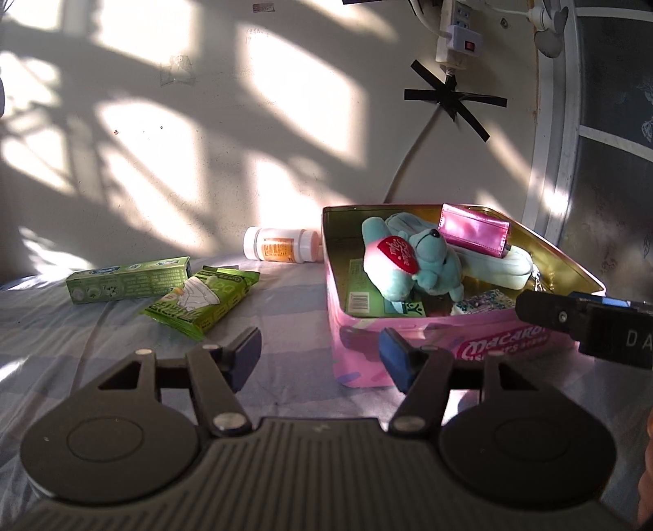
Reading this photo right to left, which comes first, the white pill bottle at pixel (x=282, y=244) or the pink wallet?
the pink wallet

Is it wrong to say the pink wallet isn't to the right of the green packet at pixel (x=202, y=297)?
yes

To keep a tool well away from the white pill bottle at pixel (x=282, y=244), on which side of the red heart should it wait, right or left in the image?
right

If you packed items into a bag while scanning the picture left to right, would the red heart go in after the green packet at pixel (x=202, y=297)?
yes

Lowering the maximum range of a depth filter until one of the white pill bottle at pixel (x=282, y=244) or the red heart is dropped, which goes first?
the white pill bottle

